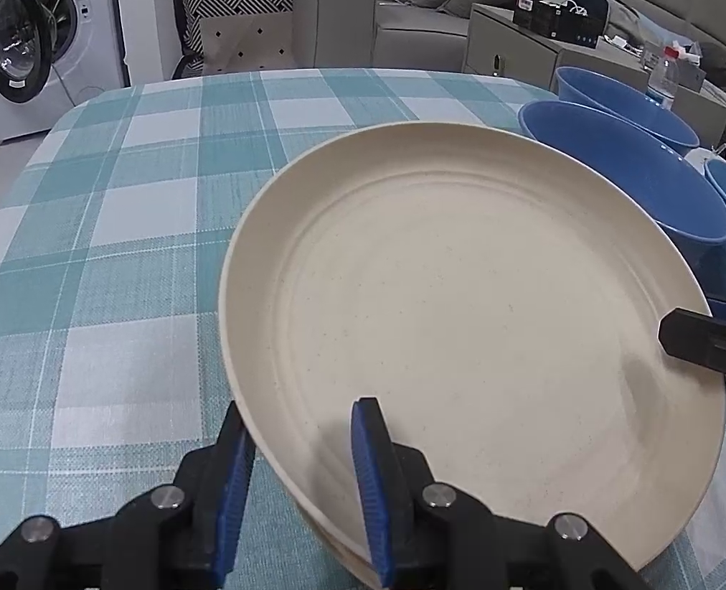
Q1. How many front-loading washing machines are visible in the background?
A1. One front-loading washing machine is visible.

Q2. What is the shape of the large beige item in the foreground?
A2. The large beige item is round.

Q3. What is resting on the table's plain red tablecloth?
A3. The tablecloth is not plain red but checked in teal and white, and a beige plate and blue bowls rest on it.

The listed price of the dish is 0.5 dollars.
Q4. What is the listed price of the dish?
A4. 0.5 dollars

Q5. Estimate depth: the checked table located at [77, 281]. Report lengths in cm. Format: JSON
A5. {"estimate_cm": 23.2}

